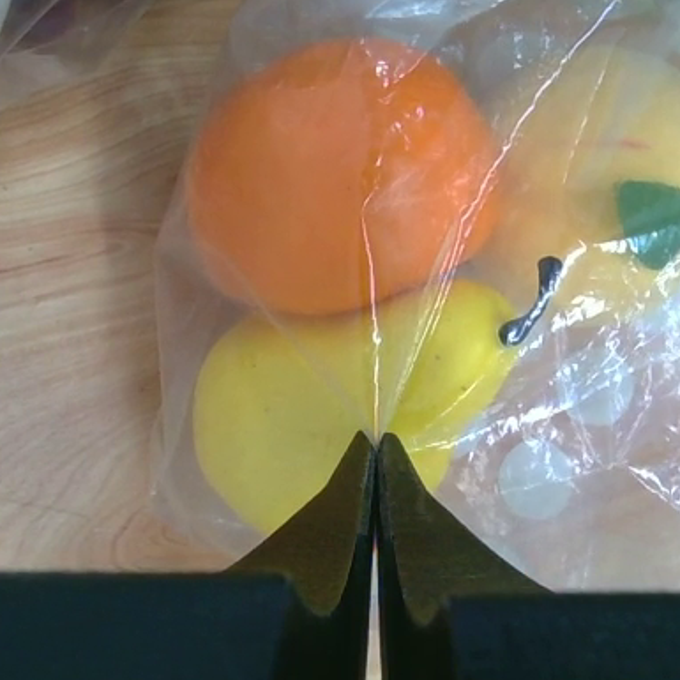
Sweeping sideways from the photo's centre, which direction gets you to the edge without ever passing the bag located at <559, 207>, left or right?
Left
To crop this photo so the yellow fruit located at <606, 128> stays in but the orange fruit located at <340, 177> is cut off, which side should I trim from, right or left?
Left
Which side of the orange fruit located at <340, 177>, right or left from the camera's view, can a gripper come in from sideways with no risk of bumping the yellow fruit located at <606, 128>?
Left
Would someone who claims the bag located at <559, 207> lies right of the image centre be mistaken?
No
